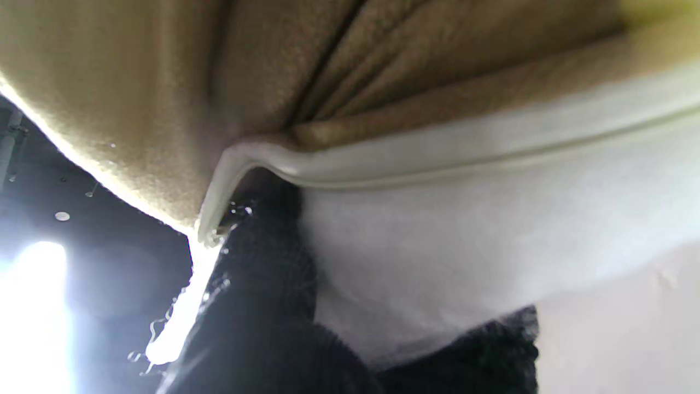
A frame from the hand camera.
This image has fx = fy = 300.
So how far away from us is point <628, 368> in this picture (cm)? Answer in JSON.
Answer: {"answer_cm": 38.2}
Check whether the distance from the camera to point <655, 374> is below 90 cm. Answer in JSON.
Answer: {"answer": true}
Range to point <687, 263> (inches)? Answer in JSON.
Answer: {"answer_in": 14.5}
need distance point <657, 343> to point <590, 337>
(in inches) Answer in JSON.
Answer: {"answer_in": 2.7}
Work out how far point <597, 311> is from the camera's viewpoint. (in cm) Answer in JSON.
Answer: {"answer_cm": 41.2}
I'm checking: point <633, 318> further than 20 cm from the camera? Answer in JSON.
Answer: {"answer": true}
